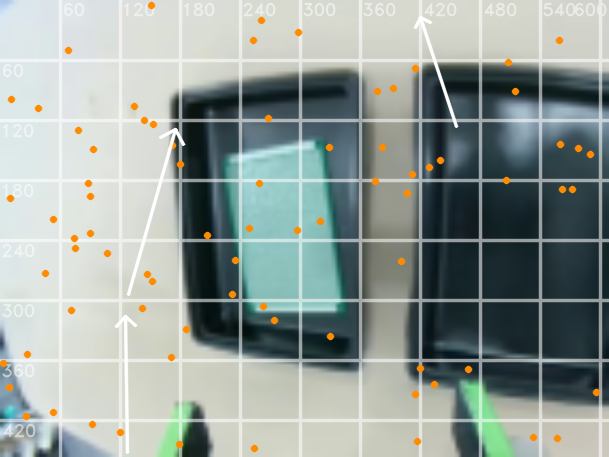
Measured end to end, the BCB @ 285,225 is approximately 0.121 meters.
